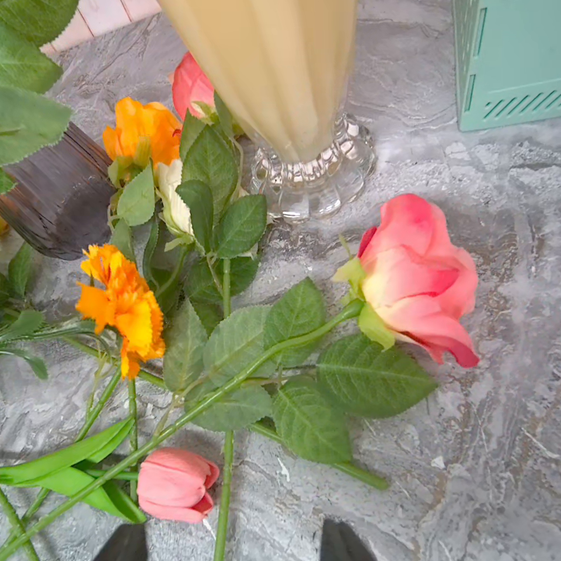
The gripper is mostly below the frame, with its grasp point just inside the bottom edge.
Input: Homework: in the wrist camera image, how far above or below the gripper axis is the large pink rose at column 419, row 282 (centimeters)?
Output: 1.9 cm up in the tool frame.
Input: Relative to my gripper, is the pink tulip at column 178, row 476 on the left or the right?
Output: Left for the pink tulip at column 178, row 476.
Input: Give the along-axis distance from the fingertip plane to the large pink rose at column 419, row 282. (in centimeters)
Output: 11.2 cm or so.
